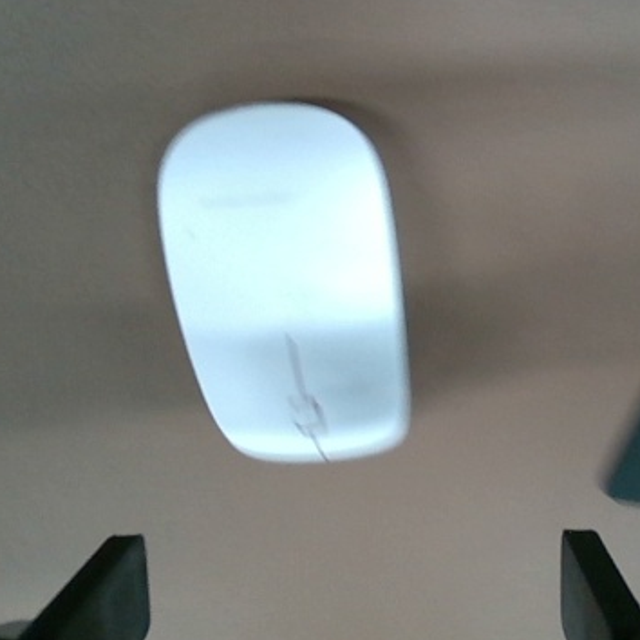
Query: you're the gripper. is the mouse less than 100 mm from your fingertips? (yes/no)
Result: yes
